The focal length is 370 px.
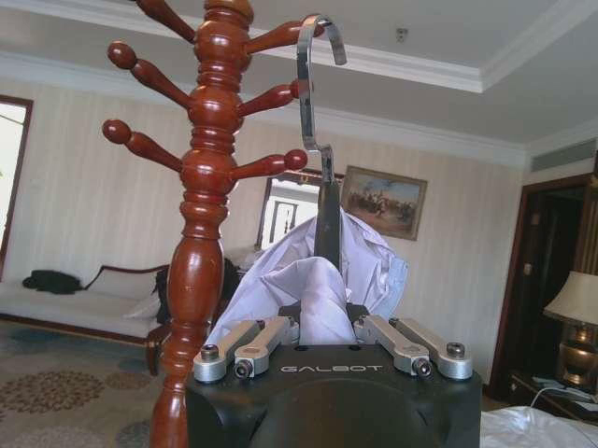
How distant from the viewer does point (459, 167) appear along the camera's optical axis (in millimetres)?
3693

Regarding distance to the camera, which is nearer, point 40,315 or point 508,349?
point 40,315

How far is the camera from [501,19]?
203.0cm

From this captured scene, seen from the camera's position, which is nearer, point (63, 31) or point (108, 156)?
point (63, 31)

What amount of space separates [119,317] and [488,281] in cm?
341.9

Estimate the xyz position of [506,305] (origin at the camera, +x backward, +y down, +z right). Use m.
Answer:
(-3.595, 0.752, 2.023)

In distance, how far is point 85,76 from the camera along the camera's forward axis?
3619mm

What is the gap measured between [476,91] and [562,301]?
1.581 m

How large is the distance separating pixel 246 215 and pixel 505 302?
2705 millimetres

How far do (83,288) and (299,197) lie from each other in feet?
7.498

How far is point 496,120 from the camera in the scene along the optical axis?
3182mm

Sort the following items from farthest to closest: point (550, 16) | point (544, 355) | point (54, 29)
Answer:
point (544, 355)
point (54, 29)
point (550, 16)

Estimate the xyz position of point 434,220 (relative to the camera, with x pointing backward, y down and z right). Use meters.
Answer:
(-3.685, -0.086, 1.333)

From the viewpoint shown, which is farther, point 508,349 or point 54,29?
point 508,349

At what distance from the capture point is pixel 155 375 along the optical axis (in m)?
2.843

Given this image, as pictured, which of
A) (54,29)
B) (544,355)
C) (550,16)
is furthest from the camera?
(544,355)

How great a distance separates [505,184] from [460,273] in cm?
101.3

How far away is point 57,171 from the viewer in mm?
3605

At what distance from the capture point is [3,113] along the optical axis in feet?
11.928

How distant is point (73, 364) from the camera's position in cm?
277.6

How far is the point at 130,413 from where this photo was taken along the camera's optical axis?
228.6 cm

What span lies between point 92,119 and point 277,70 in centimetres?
201.8

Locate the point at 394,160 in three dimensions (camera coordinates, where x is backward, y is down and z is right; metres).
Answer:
(-3.680, -0.694, 0.938)
